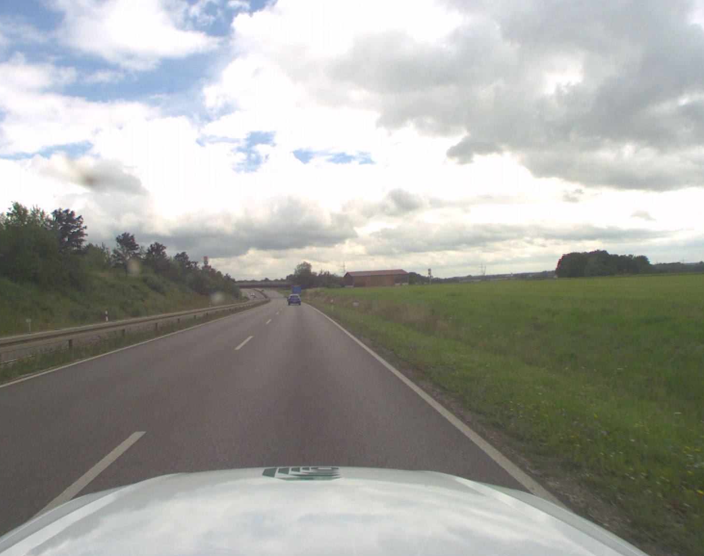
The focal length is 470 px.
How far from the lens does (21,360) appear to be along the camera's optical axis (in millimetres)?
10122

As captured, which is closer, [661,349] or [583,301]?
[661,349]

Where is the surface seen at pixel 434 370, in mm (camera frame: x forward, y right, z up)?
(8682, 1430, -1667)

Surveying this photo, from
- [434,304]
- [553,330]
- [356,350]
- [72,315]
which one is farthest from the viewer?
[72,315]

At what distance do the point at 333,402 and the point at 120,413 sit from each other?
286 cm

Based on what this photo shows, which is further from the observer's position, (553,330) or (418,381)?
(553,330)

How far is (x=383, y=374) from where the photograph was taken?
878cm

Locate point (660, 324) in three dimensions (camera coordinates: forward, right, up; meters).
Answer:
(11.28, 6.69, -1.02)

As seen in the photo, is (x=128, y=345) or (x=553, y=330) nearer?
(x=553, y=330)

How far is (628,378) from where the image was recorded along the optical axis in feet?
29.2

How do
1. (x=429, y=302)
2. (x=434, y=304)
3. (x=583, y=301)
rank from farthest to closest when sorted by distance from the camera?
(x=429, y=302) > (x=434, y=304) > (x=583, y=301)

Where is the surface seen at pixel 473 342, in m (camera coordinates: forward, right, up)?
(15.74, 3.81, -2.07)

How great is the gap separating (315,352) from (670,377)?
7072 millimetres

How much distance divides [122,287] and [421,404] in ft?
218

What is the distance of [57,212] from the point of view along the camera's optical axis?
5057 cm

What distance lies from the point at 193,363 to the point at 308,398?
4434 millimetres

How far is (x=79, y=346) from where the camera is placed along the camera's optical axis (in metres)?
12.3

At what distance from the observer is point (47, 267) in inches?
1629

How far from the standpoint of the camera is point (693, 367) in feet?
28.1

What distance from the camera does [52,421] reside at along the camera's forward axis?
5.38 m

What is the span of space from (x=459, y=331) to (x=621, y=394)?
31.6 feet

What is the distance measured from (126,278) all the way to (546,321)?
70597 millimetres

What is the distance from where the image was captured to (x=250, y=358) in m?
10.7
